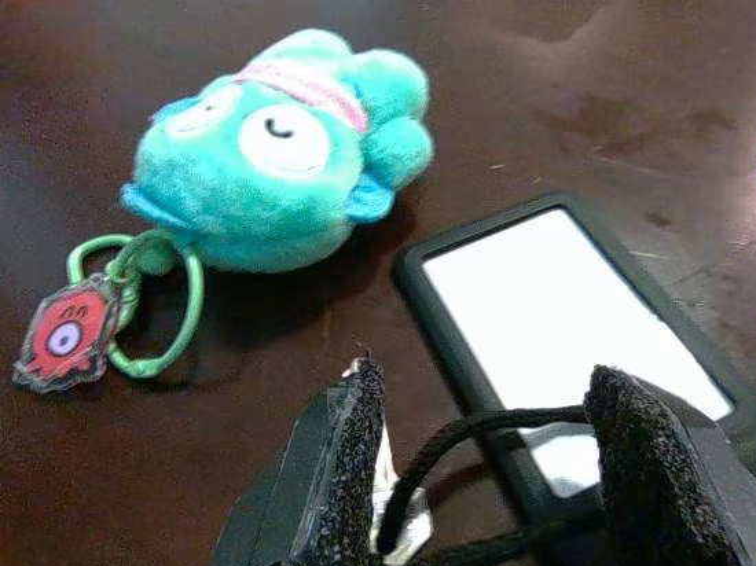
- Can you tell how far the plush seen at [261, 171] is from the camera? Reply in plain English.
- That's 14.2 centimetres.
- How wide is the plush seen at [261, 171] from the gripper's point of view? Reply in plain English.
- Somewhere near 6.2 centimetres.
